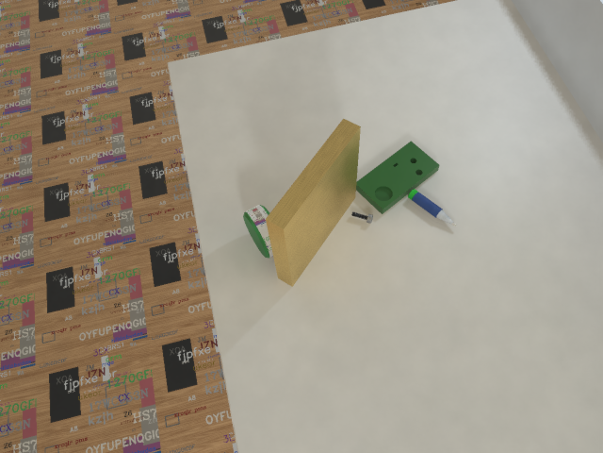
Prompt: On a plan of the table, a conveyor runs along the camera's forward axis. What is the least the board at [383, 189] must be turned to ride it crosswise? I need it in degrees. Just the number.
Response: 40

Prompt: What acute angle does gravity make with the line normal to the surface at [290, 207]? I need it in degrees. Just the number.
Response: 0

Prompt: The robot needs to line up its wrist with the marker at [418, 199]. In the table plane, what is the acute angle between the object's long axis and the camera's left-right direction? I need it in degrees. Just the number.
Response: 44

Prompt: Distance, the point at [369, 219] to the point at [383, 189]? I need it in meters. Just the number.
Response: 0.07

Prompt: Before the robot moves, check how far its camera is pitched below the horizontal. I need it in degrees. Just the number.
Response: 61

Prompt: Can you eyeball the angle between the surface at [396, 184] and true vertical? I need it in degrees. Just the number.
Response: 90

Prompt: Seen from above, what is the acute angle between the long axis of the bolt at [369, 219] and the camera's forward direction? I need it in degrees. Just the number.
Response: 65

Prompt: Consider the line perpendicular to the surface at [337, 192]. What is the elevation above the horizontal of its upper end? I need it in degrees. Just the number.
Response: 0

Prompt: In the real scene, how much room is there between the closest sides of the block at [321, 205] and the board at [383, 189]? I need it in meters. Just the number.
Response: 0.01

